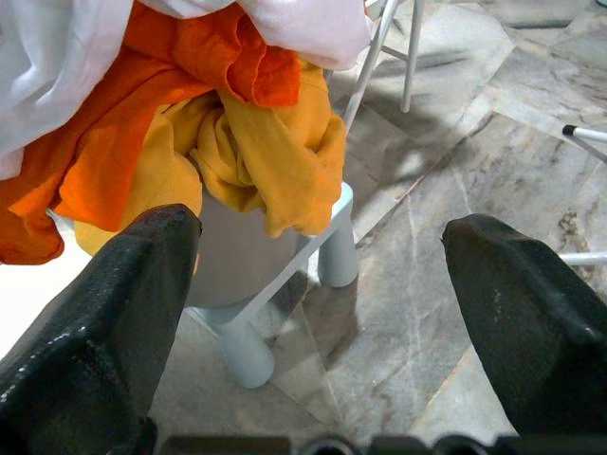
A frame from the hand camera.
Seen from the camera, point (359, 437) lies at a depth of 66 centimeters.
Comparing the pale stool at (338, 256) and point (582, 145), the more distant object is point (582, 145).
